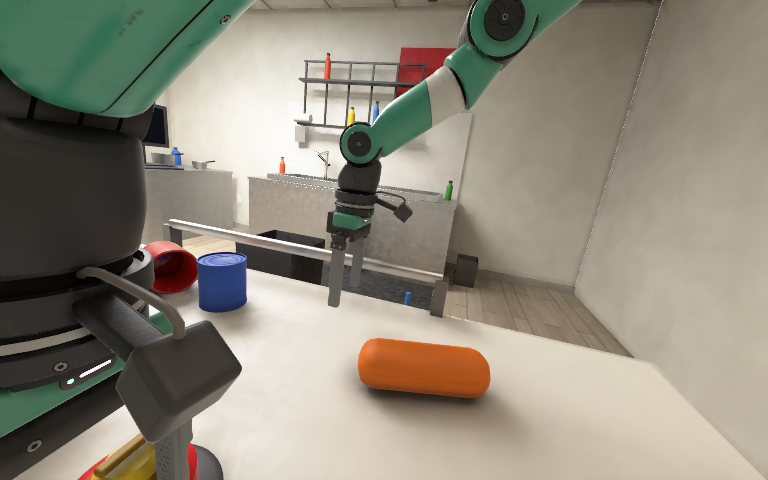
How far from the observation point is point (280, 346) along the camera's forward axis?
1.446 feet

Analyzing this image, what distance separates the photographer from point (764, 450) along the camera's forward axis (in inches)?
48.10

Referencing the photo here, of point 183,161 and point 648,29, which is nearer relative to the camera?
point 648,29

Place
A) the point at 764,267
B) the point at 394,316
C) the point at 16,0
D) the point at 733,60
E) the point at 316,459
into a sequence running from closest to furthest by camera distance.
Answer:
the point at 16,0 < the point at 316,459 < the point at 394,316 < the point at 764,267 < the point at 733,60

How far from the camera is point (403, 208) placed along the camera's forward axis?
43.7cm

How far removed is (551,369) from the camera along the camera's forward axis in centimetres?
46.4

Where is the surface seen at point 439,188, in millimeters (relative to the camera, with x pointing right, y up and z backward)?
(672, 623, -3411)

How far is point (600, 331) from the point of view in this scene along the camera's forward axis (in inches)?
96.23

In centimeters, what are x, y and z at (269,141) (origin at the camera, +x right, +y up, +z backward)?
(-158.6, 136.4, -390.2)

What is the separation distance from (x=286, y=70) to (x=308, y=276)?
9.806ft

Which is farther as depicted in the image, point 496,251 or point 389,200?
point 496,251

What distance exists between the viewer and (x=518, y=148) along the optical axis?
3117 mm

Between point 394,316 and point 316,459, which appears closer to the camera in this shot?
point 316,459

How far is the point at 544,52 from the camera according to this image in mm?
2875

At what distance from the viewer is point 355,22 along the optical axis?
10.793ft

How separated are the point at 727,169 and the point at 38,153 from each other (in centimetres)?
262.8

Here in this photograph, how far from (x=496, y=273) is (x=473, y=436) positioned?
3.359 metres

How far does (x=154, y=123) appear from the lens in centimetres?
331.5

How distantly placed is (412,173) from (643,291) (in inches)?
94.95

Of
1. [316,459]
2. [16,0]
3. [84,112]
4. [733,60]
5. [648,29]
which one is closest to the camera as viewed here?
[16,0]

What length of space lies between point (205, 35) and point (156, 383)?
0.108m

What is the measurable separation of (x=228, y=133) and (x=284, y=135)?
3.012ft

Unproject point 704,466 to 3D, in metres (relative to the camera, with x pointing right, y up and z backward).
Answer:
(0.368, -0.260, -0.323)
